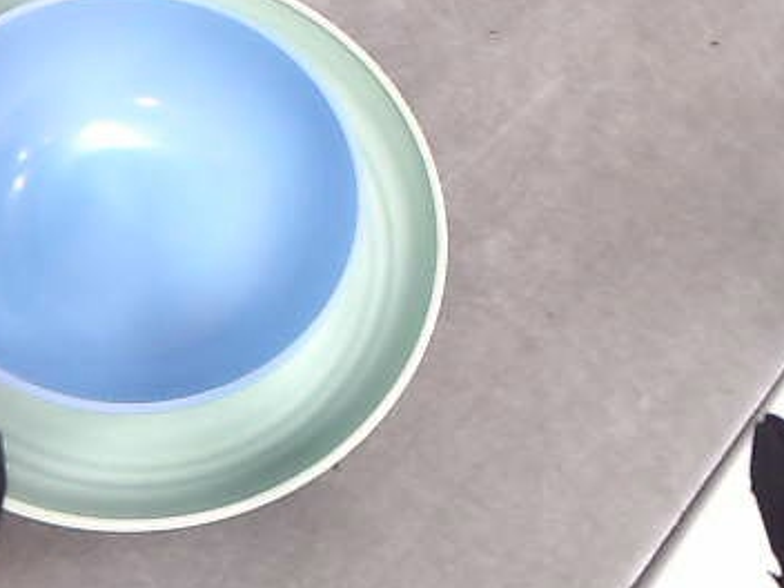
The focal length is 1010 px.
Q1. If I want the fingers aimed exactly at the green plate located at (199, 462), how do I shift them without going forward?
A1. left 5.9 centimetres; down 11.9 centimetres

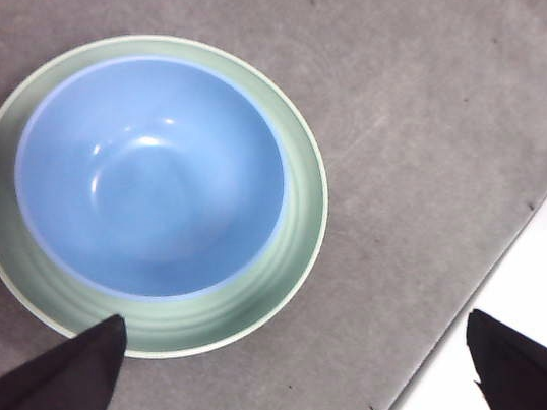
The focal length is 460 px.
Q2. If I want the fingers aimed exactly at the green plate located at (165, 328), how do I shift them without going forward?
A2. left 8.0 centimetres; down 8.8 centimetres

